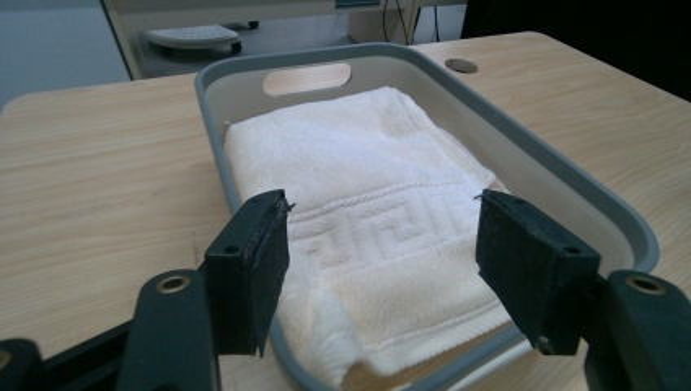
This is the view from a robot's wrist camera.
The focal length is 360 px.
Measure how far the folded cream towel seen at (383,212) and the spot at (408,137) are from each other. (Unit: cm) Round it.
About 9 cm apart.
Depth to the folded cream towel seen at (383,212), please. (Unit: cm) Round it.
It's about 21 cm away.
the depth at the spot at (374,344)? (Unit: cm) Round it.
Its depth is about 17 cm.
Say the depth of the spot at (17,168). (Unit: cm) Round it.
It's roughly 30 cm from the lens.
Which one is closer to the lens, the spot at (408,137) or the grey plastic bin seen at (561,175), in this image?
Going with the grey plastic bin seen at (561,175).
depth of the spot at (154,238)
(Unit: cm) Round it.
Estimated at 26 cm.
